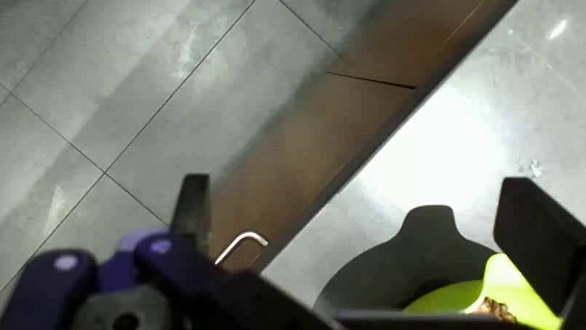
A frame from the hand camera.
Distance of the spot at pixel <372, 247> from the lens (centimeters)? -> The camera is 42.1 centimeters from the spot at pixel <372, 247>.
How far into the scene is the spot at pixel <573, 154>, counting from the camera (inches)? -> I'd say 16.5 inches.
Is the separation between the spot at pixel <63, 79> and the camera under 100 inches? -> Yes
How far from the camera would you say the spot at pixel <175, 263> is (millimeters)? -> The depth is 108 millimeters.
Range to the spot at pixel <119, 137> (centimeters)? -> 127.0 centimeters.
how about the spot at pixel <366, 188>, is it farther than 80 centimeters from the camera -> No
